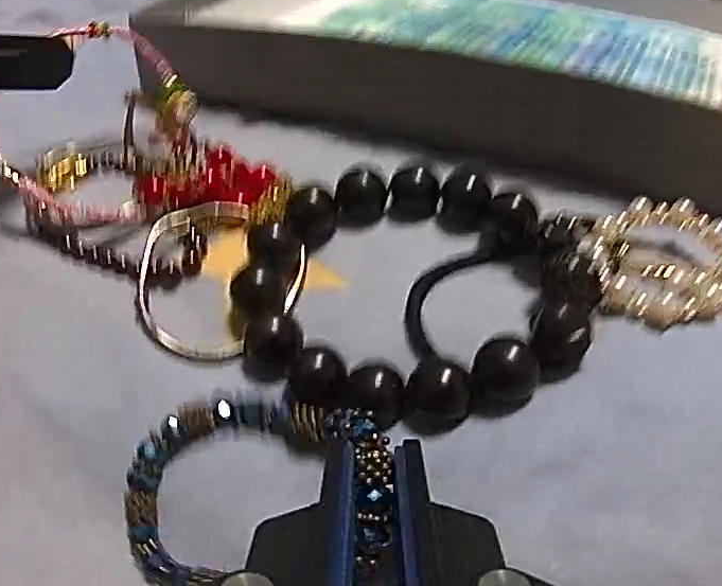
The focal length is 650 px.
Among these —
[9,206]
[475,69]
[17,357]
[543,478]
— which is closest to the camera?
[543,478]

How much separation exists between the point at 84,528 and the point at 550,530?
0.097 m

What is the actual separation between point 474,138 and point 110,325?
0.121 meters

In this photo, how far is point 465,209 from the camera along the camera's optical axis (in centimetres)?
17.4

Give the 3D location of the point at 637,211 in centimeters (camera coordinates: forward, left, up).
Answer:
(16.1, -7.3, 2.2)

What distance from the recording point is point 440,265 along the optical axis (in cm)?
16.7

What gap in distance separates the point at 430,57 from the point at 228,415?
0.392ft

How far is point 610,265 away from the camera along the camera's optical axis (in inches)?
6.05

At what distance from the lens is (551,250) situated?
0.504 ft

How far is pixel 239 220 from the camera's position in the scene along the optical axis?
187 millimetres

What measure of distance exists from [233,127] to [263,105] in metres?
0.014

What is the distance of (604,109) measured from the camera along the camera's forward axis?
169mm

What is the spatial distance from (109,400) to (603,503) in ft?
0.372

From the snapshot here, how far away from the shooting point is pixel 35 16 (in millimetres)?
384

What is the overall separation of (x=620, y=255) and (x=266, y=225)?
0.306ft

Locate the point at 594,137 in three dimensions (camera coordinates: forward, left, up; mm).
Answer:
(176, -67, 45)

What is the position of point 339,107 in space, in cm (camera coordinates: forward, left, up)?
(21.7, 0.7, 6.3)

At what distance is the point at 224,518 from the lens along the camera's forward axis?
0.127m

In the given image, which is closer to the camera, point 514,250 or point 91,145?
point 514,250

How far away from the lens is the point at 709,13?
286 millimetres

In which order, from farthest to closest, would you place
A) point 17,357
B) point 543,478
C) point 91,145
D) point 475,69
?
point 91,145 > point 475,69 > point 17,357 > point 543,478

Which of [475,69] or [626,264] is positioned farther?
[475,69]

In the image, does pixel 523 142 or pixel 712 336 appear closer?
pixel 712 336
